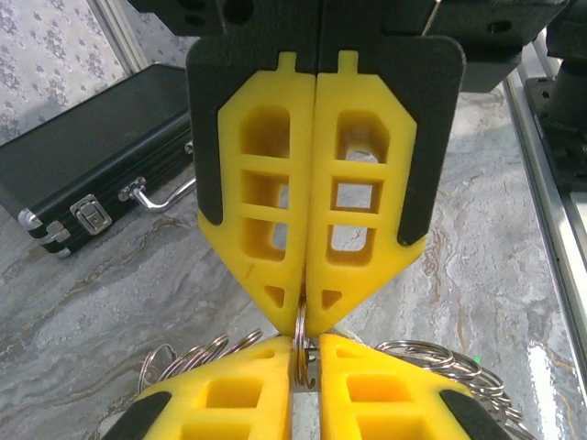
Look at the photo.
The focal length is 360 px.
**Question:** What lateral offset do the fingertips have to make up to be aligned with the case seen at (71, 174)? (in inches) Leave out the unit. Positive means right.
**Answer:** -9

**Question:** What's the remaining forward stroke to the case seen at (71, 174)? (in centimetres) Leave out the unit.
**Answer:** 28

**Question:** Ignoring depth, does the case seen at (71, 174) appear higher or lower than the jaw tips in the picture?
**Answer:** higher

